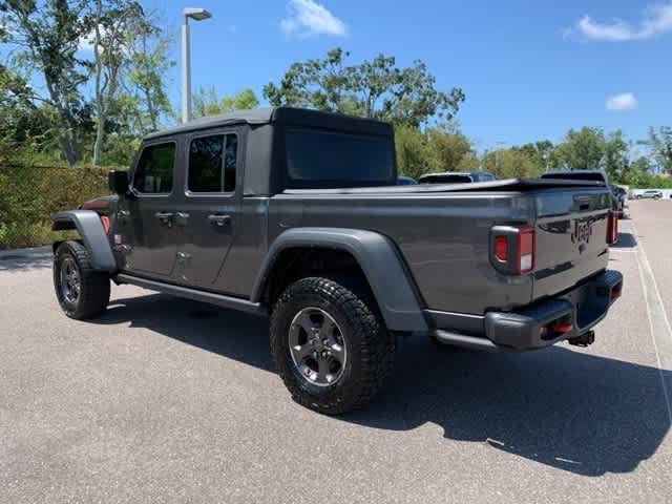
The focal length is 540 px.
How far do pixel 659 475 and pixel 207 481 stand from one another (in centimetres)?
227

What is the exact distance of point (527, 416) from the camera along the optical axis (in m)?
3.44

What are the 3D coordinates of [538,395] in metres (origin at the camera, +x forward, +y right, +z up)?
(3.79, 1.42, -1.01)

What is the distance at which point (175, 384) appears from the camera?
12.9ft

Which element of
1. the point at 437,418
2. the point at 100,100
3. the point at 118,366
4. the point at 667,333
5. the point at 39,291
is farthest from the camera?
the point at 100,100

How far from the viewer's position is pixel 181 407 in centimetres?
352

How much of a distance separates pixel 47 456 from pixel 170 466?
698 mm

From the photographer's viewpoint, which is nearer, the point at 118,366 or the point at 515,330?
the point at 515,330

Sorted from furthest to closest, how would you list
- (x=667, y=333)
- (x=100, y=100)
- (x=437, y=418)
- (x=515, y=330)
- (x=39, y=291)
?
(x=100, y=100) → (x=39, y=291) → (x=667, y=333) → (x=437, y=418) → (x=515, y=330)

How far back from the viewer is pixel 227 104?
41094 mm

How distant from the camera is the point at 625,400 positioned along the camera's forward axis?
3676 mm

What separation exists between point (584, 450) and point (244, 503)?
6.09 feet

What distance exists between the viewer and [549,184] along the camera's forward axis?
3.09 metres

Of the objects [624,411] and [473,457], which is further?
[624,411]

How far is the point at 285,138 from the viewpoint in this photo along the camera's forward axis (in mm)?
3852

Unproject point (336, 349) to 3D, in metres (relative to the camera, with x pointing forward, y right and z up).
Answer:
(3.37, 0.00, -0.61)

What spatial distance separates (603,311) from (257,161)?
2522 millimetres

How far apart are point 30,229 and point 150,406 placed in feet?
36.3

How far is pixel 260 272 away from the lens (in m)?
3.64

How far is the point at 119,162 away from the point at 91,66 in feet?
25.7

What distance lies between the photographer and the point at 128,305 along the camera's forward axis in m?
6.53

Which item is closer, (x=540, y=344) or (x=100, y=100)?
(x=540, y=344)

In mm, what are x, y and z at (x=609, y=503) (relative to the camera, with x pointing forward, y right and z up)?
(2469, 1251, -1151)
